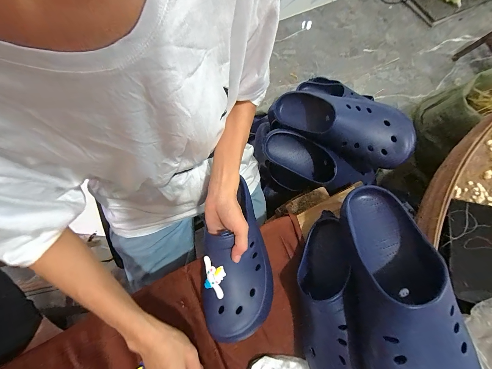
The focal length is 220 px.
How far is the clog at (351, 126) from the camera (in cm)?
49.1
